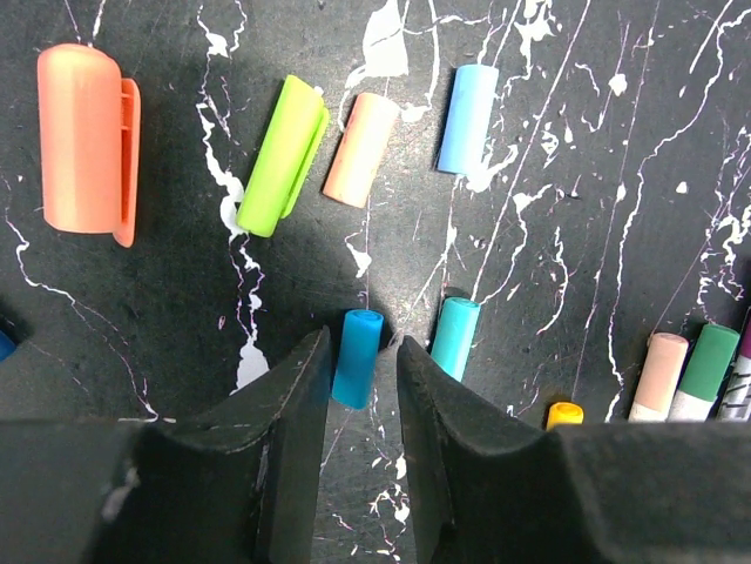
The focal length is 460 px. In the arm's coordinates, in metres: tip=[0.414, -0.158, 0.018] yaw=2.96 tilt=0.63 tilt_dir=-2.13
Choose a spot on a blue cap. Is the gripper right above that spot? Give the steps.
Blue cap: at (364, 323)
Where the gripper would land: (361, 343)
Gap right in the image: about -0.001 m
Gap up in the image: about 0.009 m
Image right, in the arm's axes = (cos(yaw), sin(yaw)) = (cos(2.96), sin(2.96)) = (-0.984, 0.181)
Image up, in the arm's axes = (-sin(yaw), cos(yaw)) = (-0.181, -0.984)
Move = gap right * image right + gap up * image up = -0.001 * (-0.984, 0.181) + 0.009 * (-0.181, -0.984) = (-0.001, -0.009) m
Target = tip + move = (0.414, -0.158) + (-0.001, -0.009) = (0.413, -0.167) m
Distance to move = sqrt((-0.001)^2 + (-0.009)^2) = 0.009 m
Lined up (within 0.02 m)? 0.009 < 0.02, so yes
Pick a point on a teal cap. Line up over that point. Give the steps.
Teal cap: at (712, 351)
Where the gripper would land: (361, 343)
Gap right in the image: about 0.146 m
Gap up in the image: about -0.018 m
Image right, in the arm's axes = (cos(yaw), sin(yaw)) = (cos(2.96), sin(2.96)) = (-0.984, 0.181)
Image up, in the arm's axes = (-sin(yaw), cos(yaw)) = (-0.181, -0.984)
Move = gap right * image right + gap up * image up = 0.146 * (-0.984, 0.181) + (-0.018) * (-0.181, -0.984) = (-0.140, 0.044) m
Target = tip + move = (0.414, -0.158) + (-0.140, 0.044) = (0.274, -0.114) m
Distance to move = sqrt((-0.140)^2 + 0.044^2) = 0.147 m
Lined up before the move (within 0.02 m)? 0.147 >= 0.02, so no
